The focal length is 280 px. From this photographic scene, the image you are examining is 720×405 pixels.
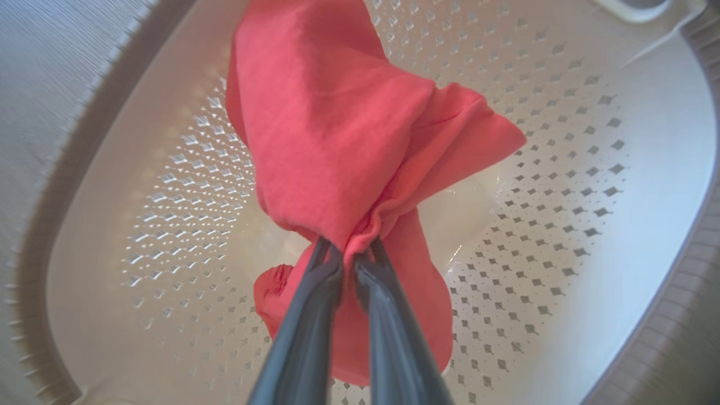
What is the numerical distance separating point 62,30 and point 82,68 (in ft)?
0.20

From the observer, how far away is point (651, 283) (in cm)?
11.8

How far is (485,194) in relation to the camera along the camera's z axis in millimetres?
244

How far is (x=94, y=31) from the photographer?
27.7 cm

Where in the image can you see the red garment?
(332, 129)

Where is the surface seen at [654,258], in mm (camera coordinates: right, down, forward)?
(138, 30, 121)

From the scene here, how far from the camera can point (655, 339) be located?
0.349 ft

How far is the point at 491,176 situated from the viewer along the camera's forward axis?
237 mm

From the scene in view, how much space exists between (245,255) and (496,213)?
217 mm

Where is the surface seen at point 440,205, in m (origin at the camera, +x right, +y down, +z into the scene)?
(0.074, 0.010, 0.249)

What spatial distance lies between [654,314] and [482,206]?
0.463 ft

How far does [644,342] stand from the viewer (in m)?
0.11

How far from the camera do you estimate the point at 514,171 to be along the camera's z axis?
0.705ft

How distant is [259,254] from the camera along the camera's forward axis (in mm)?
240
